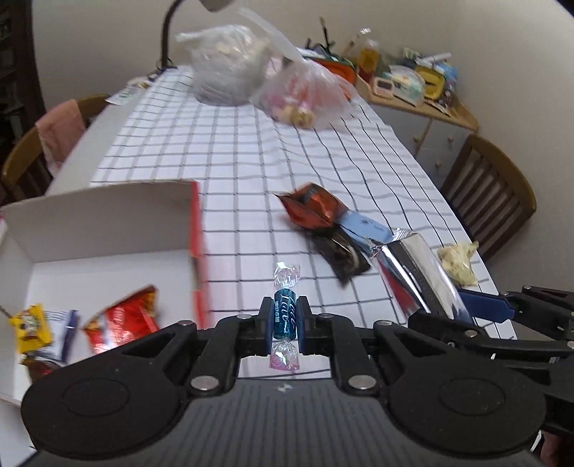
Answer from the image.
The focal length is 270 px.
point-to-point distance the surface at (x=109, y=236)–the surface at (x=178, y=289):
0.107 m
distance camera to the surface at (x=137, y=335):
0.206 m
camera-to-surface at (x=488, y=264) distance:
0.882 m
the surface at (x=109, y=236) depth estimate:
0.272 m
depth at the surface at (x=178, y=289):
0.287 m
